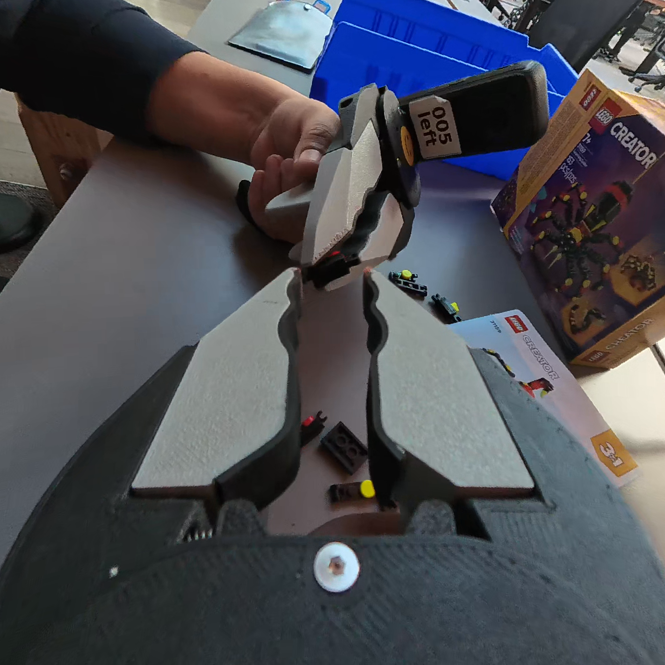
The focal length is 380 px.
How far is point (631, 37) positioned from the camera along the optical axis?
162.60 inches

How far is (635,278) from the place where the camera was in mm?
243

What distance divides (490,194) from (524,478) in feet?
1.380

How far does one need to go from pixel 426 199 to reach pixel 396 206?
6.81 inches

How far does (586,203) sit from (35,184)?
1.533m

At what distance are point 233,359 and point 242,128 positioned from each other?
0.850 feet

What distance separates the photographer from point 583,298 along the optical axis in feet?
0.916

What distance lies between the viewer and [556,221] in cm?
30.8

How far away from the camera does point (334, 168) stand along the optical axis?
0.558 feet

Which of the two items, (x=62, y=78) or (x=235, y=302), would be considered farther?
(x=62, y=78)

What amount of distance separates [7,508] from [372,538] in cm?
18.1

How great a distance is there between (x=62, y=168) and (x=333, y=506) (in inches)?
50.14

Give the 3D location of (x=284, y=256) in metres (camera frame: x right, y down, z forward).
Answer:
(-0.037, -0.059, 0.282)

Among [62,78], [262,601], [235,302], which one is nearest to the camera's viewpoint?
[262,601]

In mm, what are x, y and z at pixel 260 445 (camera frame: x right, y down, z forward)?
(-13, 21, 71)

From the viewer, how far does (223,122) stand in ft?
0.935

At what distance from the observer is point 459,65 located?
0.340 meters

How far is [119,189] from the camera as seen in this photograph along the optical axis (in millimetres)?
279

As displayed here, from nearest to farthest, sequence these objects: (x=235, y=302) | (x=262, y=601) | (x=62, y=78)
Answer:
(x=262, y=601)
(x=235, y=302)
(x=62, y=78)

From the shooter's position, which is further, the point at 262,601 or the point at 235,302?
the point at 235,302

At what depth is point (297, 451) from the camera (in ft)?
0.268

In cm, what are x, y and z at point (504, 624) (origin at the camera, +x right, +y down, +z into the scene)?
(2.0, 3.4, 4.7)
